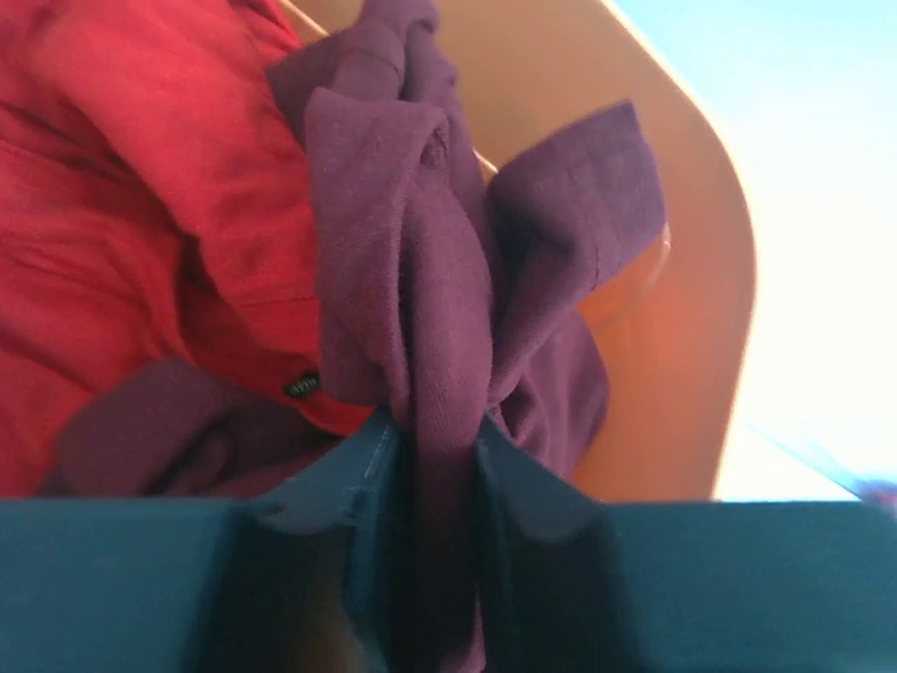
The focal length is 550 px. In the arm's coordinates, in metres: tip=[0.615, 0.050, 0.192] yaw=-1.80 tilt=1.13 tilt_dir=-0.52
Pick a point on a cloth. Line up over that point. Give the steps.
Cloth: pixel (126, 258)
Where the gripper would land: (330, 416)
Offset right in the picture ≈ -0.074 m
Offset up in the picture ≈ 0.059 m
Picture right, in the arm's axes = (cos(yaw), sin(yaw)) = (cos(-1.80), sin(-1.80)) = (-0.227, -0.974)
Picture up, in the arm's axes = (-sin(yaw), cos(yaw)) = (0.974, -0.227)
Move = offset right · picture right + offset up · picture up = -0.074 · (-0.227, -0.974) + 0.059 · (0.974, -0.227) = (0.074, 0.059) m
Goal = tip + move = (0.615, 0.050) + (0.074, 0.059) = (0.689, 0.109) m
Length of the move = √(0.074² + 0.059²) = 0.095 m
Lined up to begin with (within 0.02 m)? 0.095 ≥ 0.02, so no
